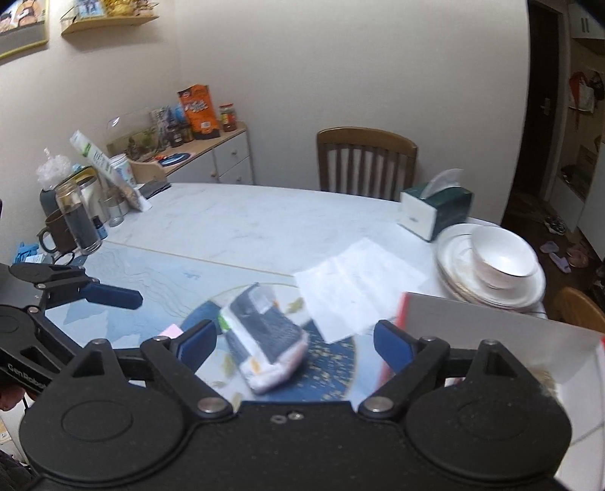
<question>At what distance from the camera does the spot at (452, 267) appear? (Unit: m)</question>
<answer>0.37 m or so.</answer>
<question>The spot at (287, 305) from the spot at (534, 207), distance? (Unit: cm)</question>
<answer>My estimate is 289 cm.</answer>
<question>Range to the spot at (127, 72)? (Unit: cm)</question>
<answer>83 cm.</answer>
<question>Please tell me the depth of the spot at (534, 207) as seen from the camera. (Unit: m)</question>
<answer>1.99 m from the camera.</answer>
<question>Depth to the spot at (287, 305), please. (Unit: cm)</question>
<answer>I'd say 40 cm.</answer>
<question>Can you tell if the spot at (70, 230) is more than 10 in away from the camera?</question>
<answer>Yes</answer>
